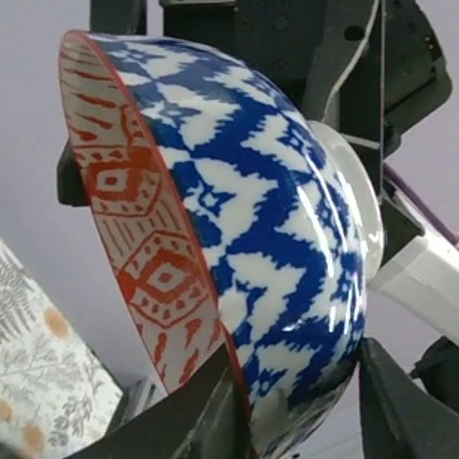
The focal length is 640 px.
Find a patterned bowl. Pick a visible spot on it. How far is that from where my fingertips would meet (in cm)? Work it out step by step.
Where the fingertips would meet: pixel (303, 342), depth ≈ 14.9 cm
Patterned bowl: pixel (224, 201), depth ≈ 11.3 cm
Forward = object depth − fingertip depth = 11.3 − 14.9 = -3.6 cm
Right of the fingertips ≈ -1.3 cm
Down from the fingertips ≈ -2.9 cm
Distance = √(forward² + right² + down²) = √((-3.6)² + (-1.3)² + (-2.9)²) = 4.8 cm
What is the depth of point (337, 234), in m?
0.13
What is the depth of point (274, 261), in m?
0.12
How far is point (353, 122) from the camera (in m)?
0.26
